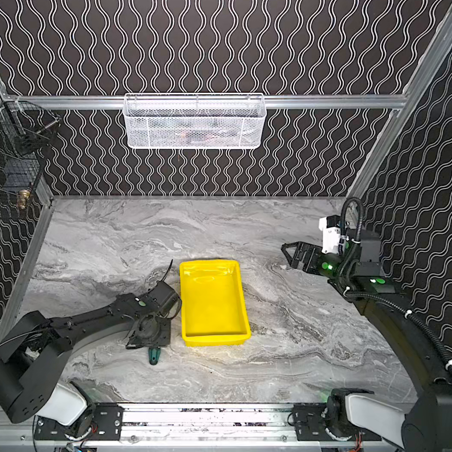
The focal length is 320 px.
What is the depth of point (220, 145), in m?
0.93
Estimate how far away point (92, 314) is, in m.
0.56
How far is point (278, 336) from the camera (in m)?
0.90
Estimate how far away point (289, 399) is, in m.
0.80
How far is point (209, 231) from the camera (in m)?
1.14
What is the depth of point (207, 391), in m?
0.81
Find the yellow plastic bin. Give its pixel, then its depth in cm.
(213, 304), 93.5 cm
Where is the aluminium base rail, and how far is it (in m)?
(141, 424), 0.767 m
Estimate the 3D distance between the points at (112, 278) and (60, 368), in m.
0.56
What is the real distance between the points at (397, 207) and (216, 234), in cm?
57.8
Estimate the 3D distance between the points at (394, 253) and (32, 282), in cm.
115.1
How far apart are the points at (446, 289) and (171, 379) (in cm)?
73.4
